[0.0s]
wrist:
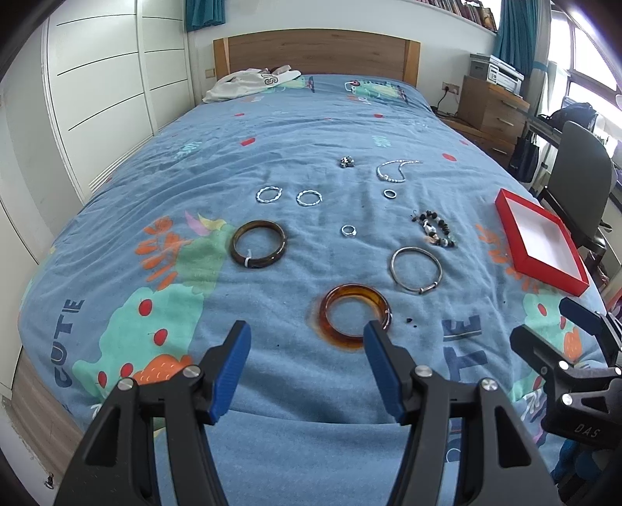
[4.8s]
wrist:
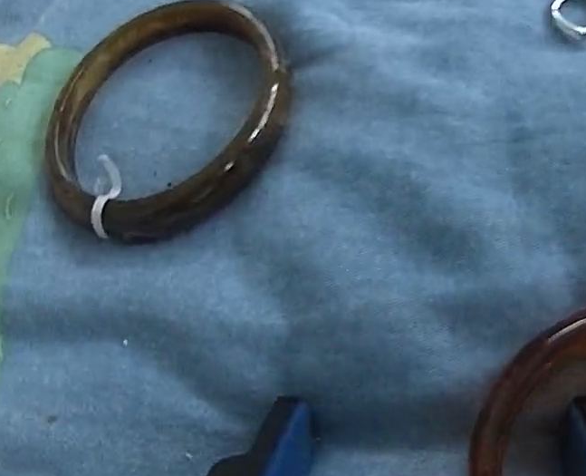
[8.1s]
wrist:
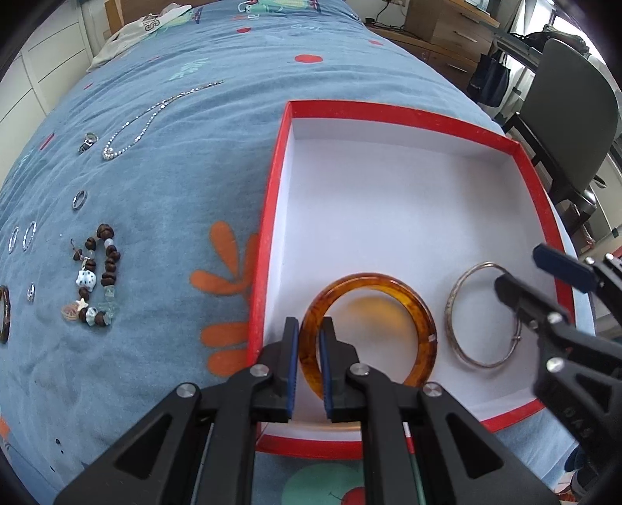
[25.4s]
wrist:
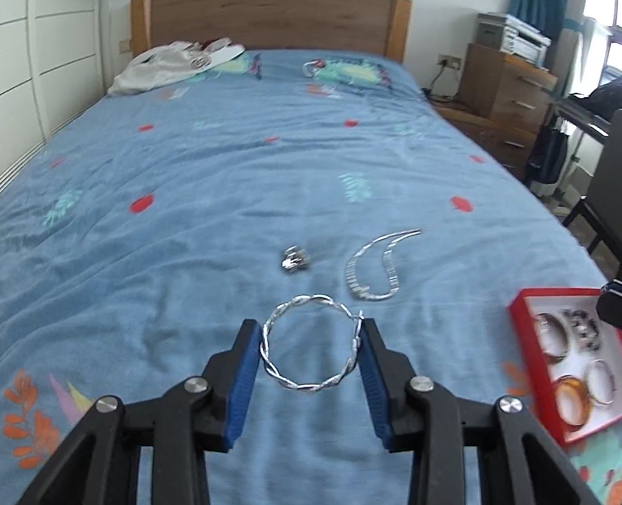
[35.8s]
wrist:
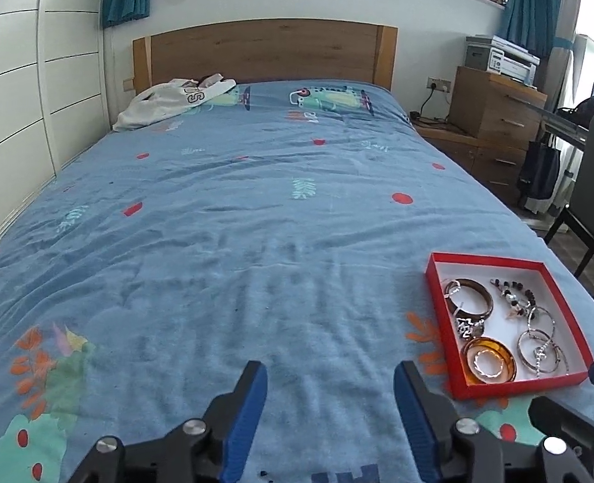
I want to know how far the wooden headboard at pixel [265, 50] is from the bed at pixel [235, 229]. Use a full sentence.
A string stretched from the wooden headboard at pixel [265, 50] to the bed at pixel [235, 229] would measure 152.8 cm.
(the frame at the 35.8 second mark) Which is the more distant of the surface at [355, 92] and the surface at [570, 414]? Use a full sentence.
Checking the surface at [355, 92] against the surface at [570, 414], the farther from the camera turns out to be the surface at [355, 92].
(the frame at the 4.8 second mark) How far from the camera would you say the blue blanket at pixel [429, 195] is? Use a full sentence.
The image puts the blue blanket at pixel [429, 195] at a depth of 12.1 cm.
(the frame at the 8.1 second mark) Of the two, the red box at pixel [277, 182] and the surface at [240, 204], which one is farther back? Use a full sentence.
Given the red box at pixel [277, 182] and the surface at [240, 204], the farther one from the lens is the surface at [240, 204].
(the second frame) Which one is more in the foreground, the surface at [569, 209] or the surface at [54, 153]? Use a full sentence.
Comparing how far the surface at [569, 209] and the surface at [54, 153] are from the camera, the nearer is the surface at [569, 209].
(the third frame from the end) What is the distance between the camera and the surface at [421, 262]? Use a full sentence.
The surface at [421, 262] has a depth from the camera of 13.8 cm.
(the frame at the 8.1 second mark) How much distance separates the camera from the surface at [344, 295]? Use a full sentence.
The surface at [344, 295] sits 12.7 cm from the camera.
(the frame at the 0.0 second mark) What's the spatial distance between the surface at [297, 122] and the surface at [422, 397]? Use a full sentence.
Measured point to point, the surface at [297, 122] and the surface at [422, 397] are 75.9 cm apart.
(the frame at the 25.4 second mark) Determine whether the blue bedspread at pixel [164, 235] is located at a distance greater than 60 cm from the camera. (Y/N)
N
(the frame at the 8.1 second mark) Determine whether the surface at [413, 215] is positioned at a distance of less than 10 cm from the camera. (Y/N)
N
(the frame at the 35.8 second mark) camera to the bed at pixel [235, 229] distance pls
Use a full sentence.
The image puts the bed at pixel [235, 229] at a depth of 49.7 cm.
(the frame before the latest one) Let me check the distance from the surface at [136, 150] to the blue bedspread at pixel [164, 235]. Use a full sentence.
In the real scene, the surface at [136, 150] and the blue bedspread at pixel [164, 235] are separated by 33.6 cm, point to point.
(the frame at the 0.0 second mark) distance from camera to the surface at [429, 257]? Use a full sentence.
The surface at [429, 257] sits 29.0 cm from the camera.
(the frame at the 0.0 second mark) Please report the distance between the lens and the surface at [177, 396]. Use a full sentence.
Looking through the camera, the surface at [177, 396] is about 6.0 cm away.
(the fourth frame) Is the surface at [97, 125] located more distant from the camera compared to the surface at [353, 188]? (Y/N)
Y
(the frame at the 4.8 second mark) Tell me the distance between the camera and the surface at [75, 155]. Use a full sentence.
The surface at [75, 155] appears at a camera distance of 15.3 cm.
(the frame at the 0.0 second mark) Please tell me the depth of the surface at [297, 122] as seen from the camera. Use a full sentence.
The surface at [297, 122] appears at a camera distance of 65.0 cm.
